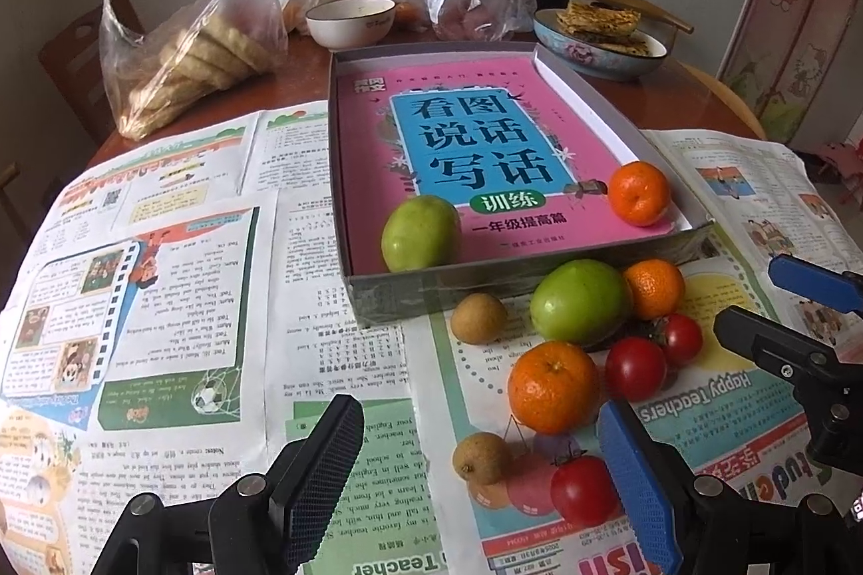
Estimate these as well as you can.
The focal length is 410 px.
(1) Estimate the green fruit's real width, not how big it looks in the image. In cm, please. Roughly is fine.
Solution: Around 4 centimeters, I'd say.
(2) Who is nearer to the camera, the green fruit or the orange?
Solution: That would be the green fruit.
